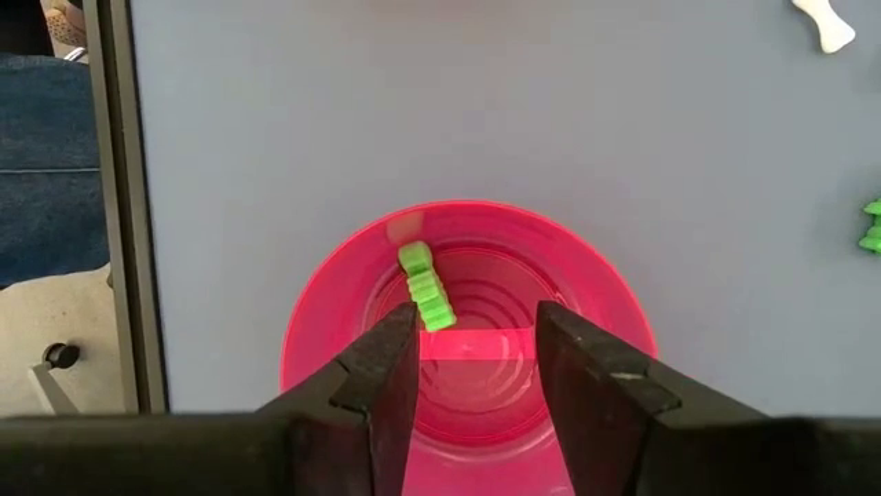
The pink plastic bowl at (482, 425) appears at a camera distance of 182 mm.
